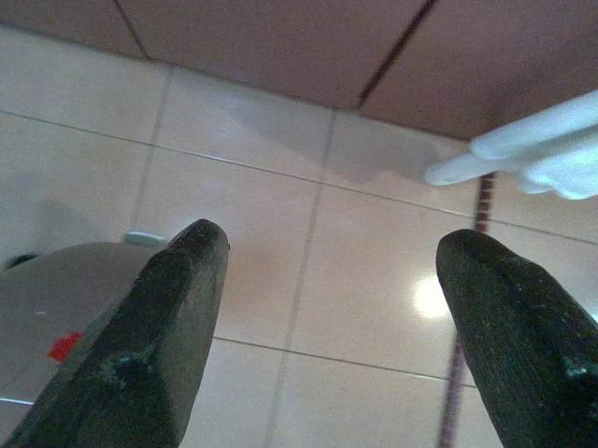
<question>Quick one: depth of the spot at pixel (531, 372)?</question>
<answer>About 6.1 centimeters.</answer>
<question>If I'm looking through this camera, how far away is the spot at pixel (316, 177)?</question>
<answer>About 67.4 centimeters.</answer>
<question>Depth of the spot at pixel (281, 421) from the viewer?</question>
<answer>About 65.9 centimeters.</answer>
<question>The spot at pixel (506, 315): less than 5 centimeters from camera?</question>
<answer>No.</answer>
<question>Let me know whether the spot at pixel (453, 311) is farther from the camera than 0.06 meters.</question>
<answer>Yes.</answer>
